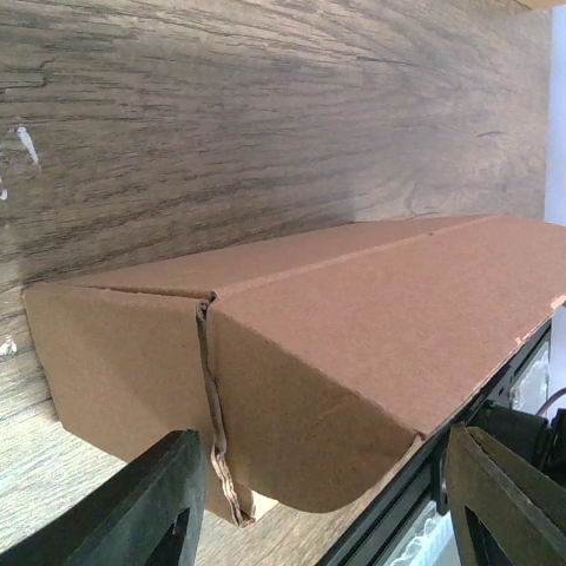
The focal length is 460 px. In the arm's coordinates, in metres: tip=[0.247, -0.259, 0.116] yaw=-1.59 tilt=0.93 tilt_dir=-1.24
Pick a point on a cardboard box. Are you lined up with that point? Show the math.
Cardboard box: pixel (346, 339)
Where the gripper would land, going straight down: (83, 357)
Offset right in the image: about 0.002 m
Offset up in the image: about 0.025 m
Image right, in the arm's axes = (cos(yaw), sin(yaw)) = (cos(-1.59), sin(-1.59)) = (-0.019, -1.000)
Image up, in the arm's axes = (-sin(yaw), cos(yaw)) = (1.000, -0.019)
Move = offset right * image right + offset up * image up = 0.002 * (-0.019, -1.000) + 0.025 * (1.000, -0.019) = (0.025, -0.002) m
Target = tip + move = (0.247, -0.259) + (0.025, -0.002) = (0.272, -0.261) m
Length of the move = sqrt(0.025^2 + (-0.002)^2) = 0.025 m
Lined up (within 0.02 m)? 0.025 >= 0.02, so no
